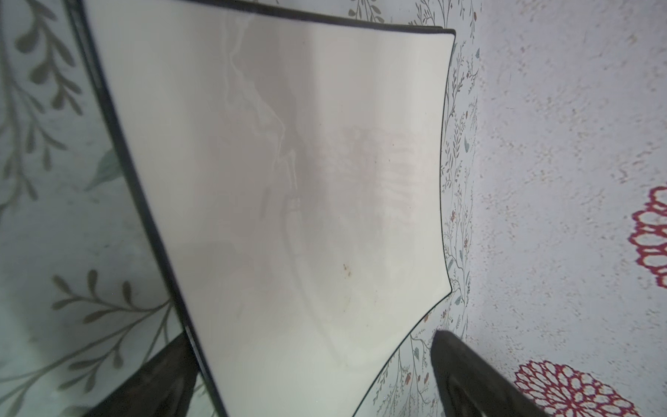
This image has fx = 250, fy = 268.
Q: What is the depth value of pixel column 479, row 226 in metres?
A: Approx. 0.475 metres
Q: I'm trying to figure out if pixel column 440, row 341 or pixel column 380, row 383 is closer to the camera. Which?
A: Pixel column 440, row 341
Q: How far away from the viewer does pixel column 422, row 251 sit in metres?
A: Approx. 0.229 metres
Q: How far does the camera sit from pixel column 576, row 220 in metres?
A: Approx. 0.384 metres
Q: From the camera, how far is pixel column 486, row 69 in metres?
A: Approx. 0.367 metres
Q: From this vantage point, how far off is pixel column 568, row 406 in metres?
A: Approx. 0.504 metres
